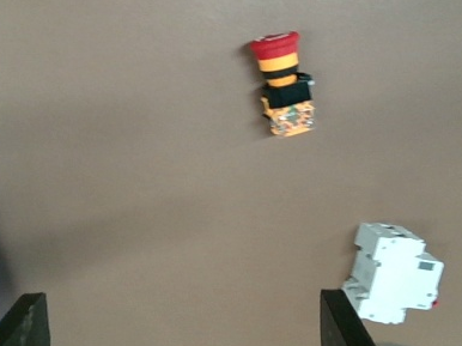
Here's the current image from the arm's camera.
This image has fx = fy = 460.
[request] Let's figure out how wide the white circuit breaker is. Round it.
[reply] 7 centimetres
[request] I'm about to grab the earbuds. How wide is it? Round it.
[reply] no earbuds visible
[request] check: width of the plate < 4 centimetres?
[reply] not in frame
